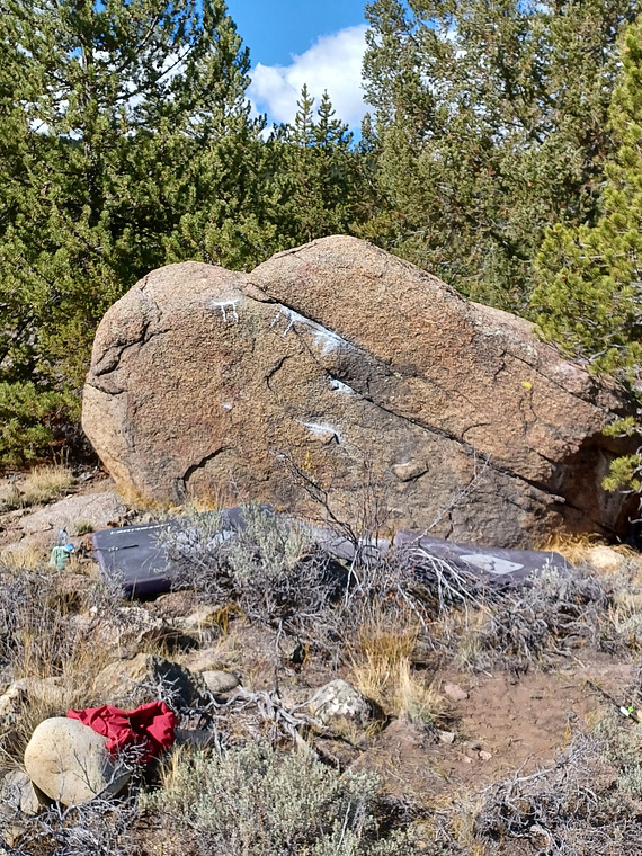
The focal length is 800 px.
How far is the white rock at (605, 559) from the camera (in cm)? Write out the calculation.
Opposite edges: (586, 558), (624, 558)
Real span ≈ 28.6 cm
Span in the image = 624 - 586 = 38 px
Distance from the camera = focal length * real span / span in the image = 800 * 28.6 / 38 = 602.1 cm
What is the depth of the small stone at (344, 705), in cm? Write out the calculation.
Opposite edges: (308, 706), (371, 707)
Real span ≈ 30.0 cm
Span in the image = sqrt((371 - 308)^2 + (707 - 706)^2) = 63 px
Distance from the camera = focal length * real span / span in the image = 800 * 30.0 / 63 = 381.0 cm
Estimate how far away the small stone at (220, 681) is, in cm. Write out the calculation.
Opposite edges: (203, 682), (239, 682)
Real span ≈ 18.4 cm
Span in the image = 239 - 203 = 36 px
Distance from the camera = focal length * real span / span in the image = 800 * 18.4 / 36 = 408.9 cm
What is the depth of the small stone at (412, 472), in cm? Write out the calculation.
Opposite edges: (393, 473), (428, 466)
Real span ≈ 27.7 cm
Span in the image = sqrt((428 - 393)^2 + (473 - 466)^2) = 36 px
Distance from the camera = focal length * real span / span in the image = 800 * 27.7 / 36 = 615.6 cm
